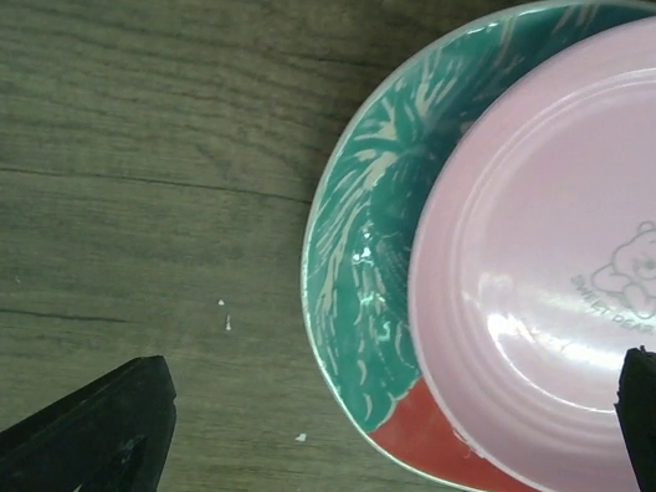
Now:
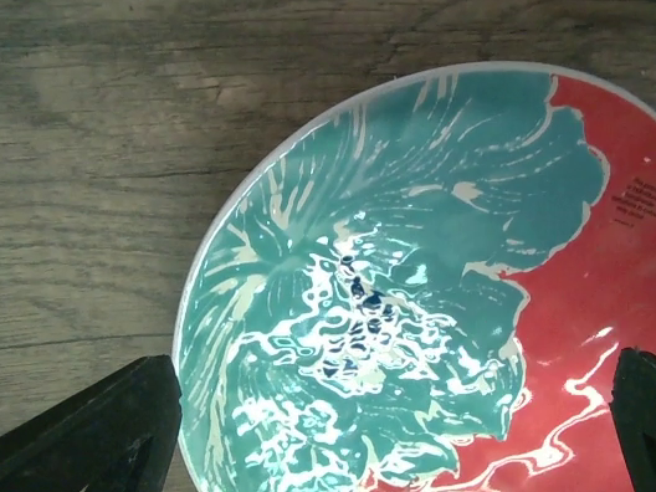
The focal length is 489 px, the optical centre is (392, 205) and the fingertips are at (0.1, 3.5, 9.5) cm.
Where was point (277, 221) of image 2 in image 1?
[419, 108]
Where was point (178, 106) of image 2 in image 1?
[349, 2]
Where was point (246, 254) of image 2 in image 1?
[388, 130]
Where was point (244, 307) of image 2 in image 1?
[374, 179]
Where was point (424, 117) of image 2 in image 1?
[560, 40]
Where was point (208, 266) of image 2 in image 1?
[358, 131]
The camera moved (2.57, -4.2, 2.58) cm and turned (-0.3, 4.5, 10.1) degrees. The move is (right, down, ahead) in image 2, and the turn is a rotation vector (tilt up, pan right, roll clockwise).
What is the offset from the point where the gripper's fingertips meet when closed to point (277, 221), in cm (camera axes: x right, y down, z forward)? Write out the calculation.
Match in image 1: (419, 108)
Lens distortion: small
With the camera's turn undone = (419, 108) rotated by (0.3, -4.5, -10.1) degrees = (363, 105)
Shift in y = 105 - 221 = -116 px
Pixels from centre = 105 - 205 = -100 px
Depth = (focal length × move down - pixels from centre × move ahead) / shift = (489 × (-4.2) - (-100) × 2.58) / (-116) = (-2053.8 - (-258)) / (-116) = -1795.8 / (-116) = 15.5 cm
Right of the camera = (x - centre x) × depth / focal length = (277 - 392) × 15.5 / 489 = -3.6 cm
Down from the camera = (y - centre y) × depth / focal length = (221 - 205) × 15.5 / 489 = 0.5 cm
Offset = (right, down, depth) - fingertips = (-3.6, 0.5, 15.5) - (0.1, 3.5, 9.5) = (-3.7, -3.0, 6.0) cm
Between the fingers? no
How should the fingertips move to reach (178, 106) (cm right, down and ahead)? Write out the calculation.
Match in image 1: (349, 2)
Lens distortion: small
With the camera's turn undone = (349, 2) rotated by (0.3, -4.5, -10.1) degrees = (274, 11)
Shift in x = 274 - 178 = 96 px
Pixels from centre = 274 - 392 = -118 px
Depth = (focal length × move right - pixels from centre × move ahead) / shift = (489 × 2.57 - (-118) × 2.58) / 96 = (1256.73 - (-304.44)) / 96 = 1561.17 / 96 = 16.3 cm
Right of the camera = (x - centre x) × depth / focal length = (178 - 392) × 16.3 / 489 = -7.1 cm
Down from the camera = (y - centre y) × depth / focal length = (106 - 205) × 16.3 / 489 = -3.3 cm
Offset = (right, down, depth) - fingertips = (-7.1, -3.3, 16.3) - (0.1, 3.5, 9.5) = (-7.2, -6.8, 6.8) cm
Between the fingers? no
